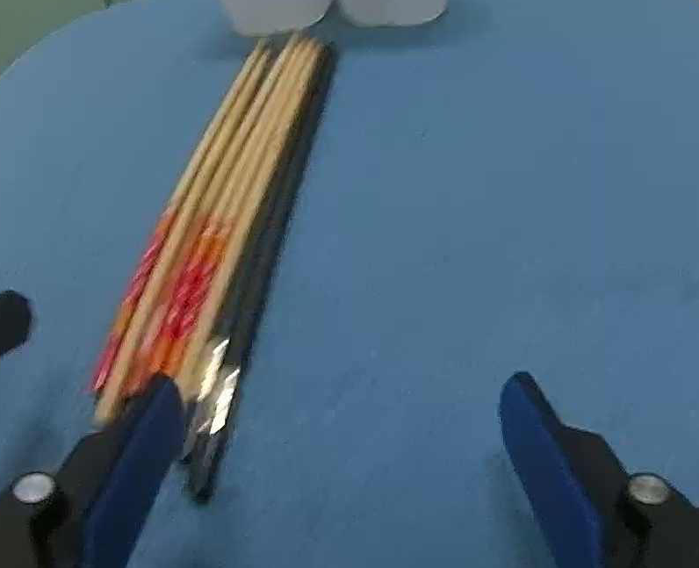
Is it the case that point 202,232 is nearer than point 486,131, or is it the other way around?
point 202,232

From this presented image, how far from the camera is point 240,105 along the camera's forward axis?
246 millimetres

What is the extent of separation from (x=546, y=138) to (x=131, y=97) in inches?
9.37

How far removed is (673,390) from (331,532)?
10.6 centimetres

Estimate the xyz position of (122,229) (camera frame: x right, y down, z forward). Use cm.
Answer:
(-9.9, -2.3, 22.1)

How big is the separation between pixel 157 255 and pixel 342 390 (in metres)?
0.085

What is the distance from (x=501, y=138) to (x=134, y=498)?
0.642 feet

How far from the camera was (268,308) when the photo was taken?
18.2 centimetres

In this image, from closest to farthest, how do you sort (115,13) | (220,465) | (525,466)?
(525,466)
(220,465)
(115,13)

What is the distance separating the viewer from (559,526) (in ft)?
0.260

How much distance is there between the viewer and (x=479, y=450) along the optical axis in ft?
0.461

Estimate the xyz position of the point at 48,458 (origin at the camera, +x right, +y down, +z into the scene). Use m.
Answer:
(-0.101, 0.061, 0.156)

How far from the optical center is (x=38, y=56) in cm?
39.3

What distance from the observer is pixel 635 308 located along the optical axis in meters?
0.158

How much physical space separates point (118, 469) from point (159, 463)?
1.9cm

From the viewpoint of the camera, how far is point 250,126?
235mm

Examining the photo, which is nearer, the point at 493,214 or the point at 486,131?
the point at 493,214

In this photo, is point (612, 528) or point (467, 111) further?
point (467, 111)

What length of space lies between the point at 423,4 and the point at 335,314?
8.09 inches

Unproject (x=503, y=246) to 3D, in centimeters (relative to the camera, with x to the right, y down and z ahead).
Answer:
(5.4, -1.3, 18.3)

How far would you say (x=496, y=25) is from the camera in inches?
11.03

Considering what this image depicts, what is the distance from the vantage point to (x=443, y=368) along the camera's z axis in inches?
6.23

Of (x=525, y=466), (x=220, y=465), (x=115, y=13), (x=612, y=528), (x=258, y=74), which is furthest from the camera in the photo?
(x=115, y=13)
